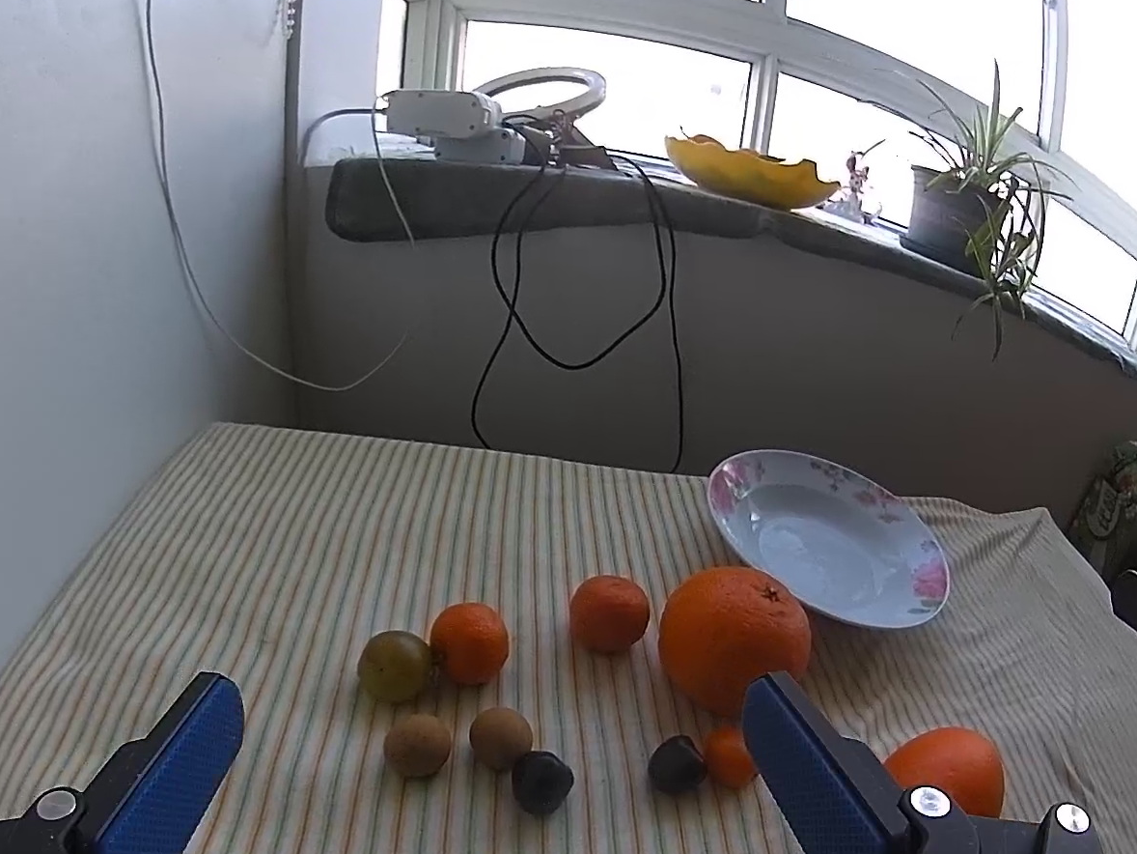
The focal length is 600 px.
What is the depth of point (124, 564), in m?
0.304
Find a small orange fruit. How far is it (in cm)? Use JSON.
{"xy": [610, 610], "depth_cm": 27.4}
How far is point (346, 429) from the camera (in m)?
0.654
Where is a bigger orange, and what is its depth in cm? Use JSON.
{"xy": [734, 627], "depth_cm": 23.6}
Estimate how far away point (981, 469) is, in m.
0.610
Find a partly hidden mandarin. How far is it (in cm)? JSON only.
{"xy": [728, 757], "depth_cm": 21.8}
